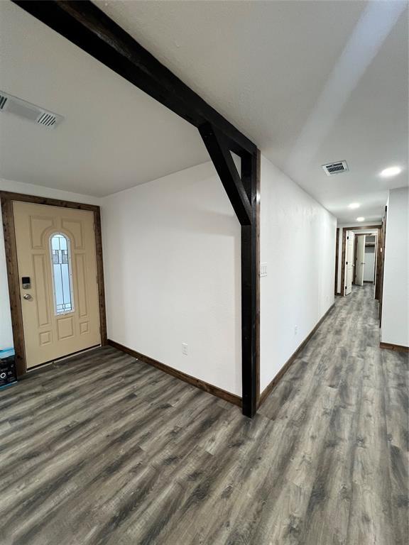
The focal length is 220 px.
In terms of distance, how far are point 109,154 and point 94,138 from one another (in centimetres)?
30

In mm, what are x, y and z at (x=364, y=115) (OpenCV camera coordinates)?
(1073, -1054, 1494)

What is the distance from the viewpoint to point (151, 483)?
148 centimetres

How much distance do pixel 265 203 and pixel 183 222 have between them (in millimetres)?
896

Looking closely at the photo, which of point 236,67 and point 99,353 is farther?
point 99,353

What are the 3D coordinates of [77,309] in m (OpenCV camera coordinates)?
(-1.94, 0.56, 3.40)

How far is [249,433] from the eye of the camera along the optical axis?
189cm

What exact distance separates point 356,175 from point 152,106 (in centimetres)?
252

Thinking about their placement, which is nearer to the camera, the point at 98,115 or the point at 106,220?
the point at 98,115

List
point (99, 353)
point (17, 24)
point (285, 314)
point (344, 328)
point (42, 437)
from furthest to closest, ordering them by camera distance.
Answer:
point (344, 328), point (99, 353), point (285, 314), point (42, 437), point (17, 24)

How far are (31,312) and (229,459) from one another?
2.91 metres

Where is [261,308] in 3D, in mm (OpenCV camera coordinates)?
(565, 354, 2203)

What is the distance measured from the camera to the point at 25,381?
8.86 feet

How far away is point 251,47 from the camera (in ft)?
3.28

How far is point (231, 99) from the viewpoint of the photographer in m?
1.35

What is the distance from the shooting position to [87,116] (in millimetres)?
1482

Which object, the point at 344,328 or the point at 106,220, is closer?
the point at 106,220

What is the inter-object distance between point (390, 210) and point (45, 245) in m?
4.99

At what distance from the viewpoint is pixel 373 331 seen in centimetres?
420

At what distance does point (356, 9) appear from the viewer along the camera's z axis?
2.79ft

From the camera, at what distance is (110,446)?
1772 millimetres

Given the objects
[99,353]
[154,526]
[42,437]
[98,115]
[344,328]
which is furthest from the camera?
[344,328]

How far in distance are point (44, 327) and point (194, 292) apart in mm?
2228
